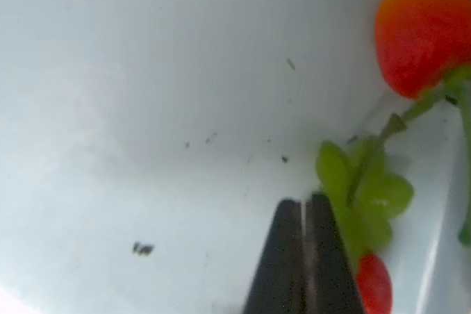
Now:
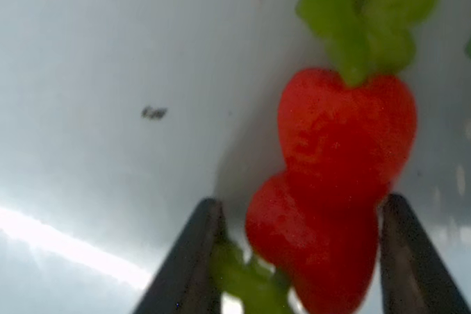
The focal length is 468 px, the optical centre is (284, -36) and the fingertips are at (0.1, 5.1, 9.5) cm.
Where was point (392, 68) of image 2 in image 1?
[373, 249]
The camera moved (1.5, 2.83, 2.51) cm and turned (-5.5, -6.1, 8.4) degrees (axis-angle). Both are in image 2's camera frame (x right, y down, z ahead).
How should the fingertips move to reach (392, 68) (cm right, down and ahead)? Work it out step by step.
Match in image 1: (373, 249)
Lens distortion: small, but non-square pixels can throw off triangulation
Depth by eye ≈ 9.1 cm
Right of the camera = (x - centre x) * depth / focal length = (392 - 284) * 9.1 / 468 = 2.1 cm
Down from the camera = (y - centre y) * depth / focal length = (68 - (-36)) * 9.1 / 468 = 2.0 cm
From the fingertips = (right, down, depth) - fingertips = (2.1, 2.0, 9.1) - (0.1, 5.1, 9.5) = (2.0, -3.1, -0.4) cm
Between the fingers? no
